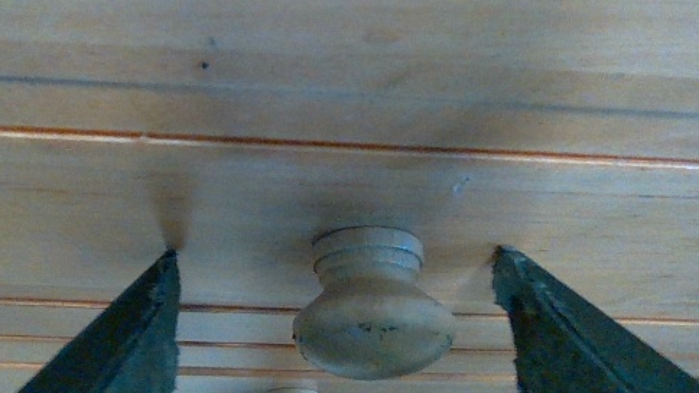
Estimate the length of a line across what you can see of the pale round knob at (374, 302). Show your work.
Real size ~ 2.5 cm
Endpoints: (374, 226), (374, 379)
Apparent size = 379 - 226 = 153 px
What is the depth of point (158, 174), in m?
0.077
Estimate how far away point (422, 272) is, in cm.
10.6
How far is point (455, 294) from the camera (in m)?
0.115
